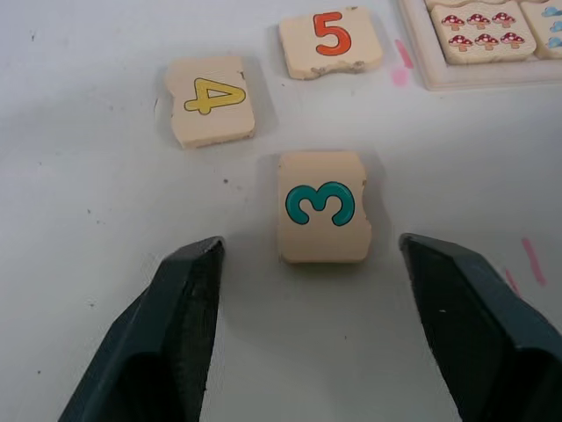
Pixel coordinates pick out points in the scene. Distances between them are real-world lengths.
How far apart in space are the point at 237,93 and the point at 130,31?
54 mm

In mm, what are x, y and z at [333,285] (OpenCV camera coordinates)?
(16, 22, 104)

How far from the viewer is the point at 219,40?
13.5cm

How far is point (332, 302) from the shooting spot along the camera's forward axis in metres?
0.102

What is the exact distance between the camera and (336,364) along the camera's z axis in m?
0.095

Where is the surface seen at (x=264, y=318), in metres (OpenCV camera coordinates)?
(-0.005, 0.031, 0.099)

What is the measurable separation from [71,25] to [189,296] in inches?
5.15

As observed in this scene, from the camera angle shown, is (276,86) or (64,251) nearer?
(64,251)

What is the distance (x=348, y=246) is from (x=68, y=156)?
0.318ft

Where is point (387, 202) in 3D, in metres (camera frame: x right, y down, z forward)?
(0.035, -0.002, 0.114)

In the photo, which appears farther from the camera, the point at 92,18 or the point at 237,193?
the point at 92,18

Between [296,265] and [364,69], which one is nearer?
[296,265]

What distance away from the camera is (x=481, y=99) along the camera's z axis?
13.0 centimetres

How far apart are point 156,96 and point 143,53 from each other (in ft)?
0.070

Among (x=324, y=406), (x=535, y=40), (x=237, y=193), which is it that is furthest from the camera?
(x=535, y=40)

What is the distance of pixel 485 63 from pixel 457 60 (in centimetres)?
1.2

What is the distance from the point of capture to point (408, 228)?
0.111 m

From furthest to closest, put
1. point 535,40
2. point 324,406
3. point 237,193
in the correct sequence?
point 535,40
point 237,193
point 324,406

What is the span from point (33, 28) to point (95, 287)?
4.23 inches

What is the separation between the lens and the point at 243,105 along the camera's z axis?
0.121 metres

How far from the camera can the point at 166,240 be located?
10.8cm

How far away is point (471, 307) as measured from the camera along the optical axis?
0.064m

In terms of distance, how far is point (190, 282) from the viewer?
0.222ft
